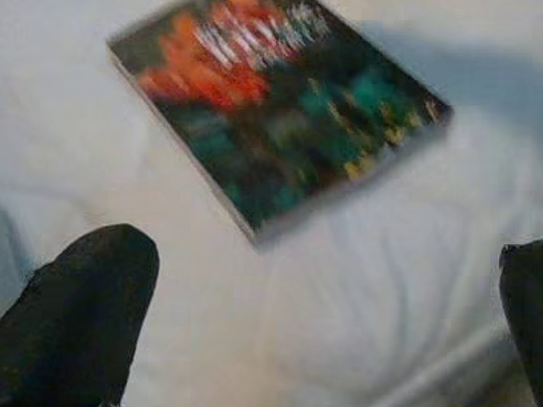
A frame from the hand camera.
<question>Is pixel (482, 52) or is pixel (394, 140) the farther one from the camera?
A) pixel (394, 140) B) pixel (482, 52)</question>
<answer>B</answer>
<question>Estimate depth: pixel (144, 84).
A) 202 millimeters B) 368 millimeters</question>
<answer>B</answer>
<question>So how far away from us is pixel (271, 331) in this picture?
A) 127 millimeters B) 27 millimeters C) 59 millimeters D) 276 millimeters</question>
<answer>D</answer>
<question>how far away is pixel (255, 24) from the camera in this shot
A) 181 millimeters B) 387 millimeters</question>
<answer>B</answer>
